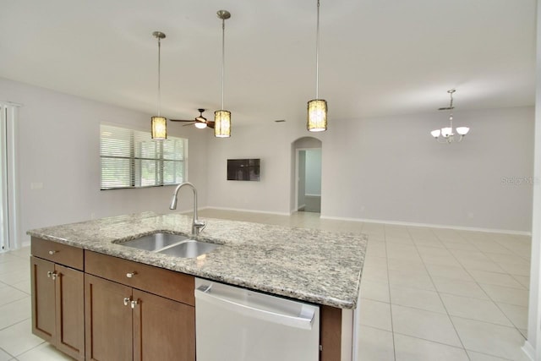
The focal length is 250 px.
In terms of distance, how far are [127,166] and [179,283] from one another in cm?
531

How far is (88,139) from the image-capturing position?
4.82 m

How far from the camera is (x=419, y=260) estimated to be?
11.9 feet

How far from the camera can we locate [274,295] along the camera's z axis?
1024 millimetres

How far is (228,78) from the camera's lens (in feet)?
12.0

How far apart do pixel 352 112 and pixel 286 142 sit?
6.66 ft

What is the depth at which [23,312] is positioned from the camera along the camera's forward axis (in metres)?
2.29

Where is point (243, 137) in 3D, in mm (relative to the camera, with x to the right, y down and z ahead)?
(-811, -1312, 7520)

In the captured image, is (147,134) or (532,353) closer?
(532,353)

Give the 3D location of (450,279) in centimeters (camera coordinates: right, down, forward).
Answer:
(220, 121, 303)

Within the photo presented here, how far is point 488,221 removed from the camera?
5328 mm

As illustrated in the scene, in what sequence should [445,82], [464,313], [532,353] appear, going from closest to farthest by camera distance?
[532,353] < [464,313] < [445,82]

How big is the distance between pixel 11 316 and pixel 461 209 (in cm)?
737

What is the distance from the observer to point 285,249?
148cm

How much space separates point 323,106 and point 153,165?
5627 millimetres

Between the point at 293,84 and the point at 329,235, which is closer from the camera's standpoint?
the point at 329,235

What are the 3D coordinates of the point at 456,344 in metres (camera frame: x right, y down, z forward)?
(1.45, 1.28, 1.93)

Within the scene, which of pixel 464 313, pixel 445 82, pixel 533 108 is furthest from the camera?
pixel 533 108

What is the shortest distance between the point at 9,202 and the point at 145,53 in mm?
3308

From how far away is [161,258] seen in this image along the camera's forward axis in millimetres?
1287

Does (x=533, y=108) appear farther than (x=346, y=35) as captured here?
Yes

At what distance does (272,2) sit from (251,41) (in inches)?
25.3

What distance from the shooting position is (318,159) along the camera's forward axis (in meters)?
11.6
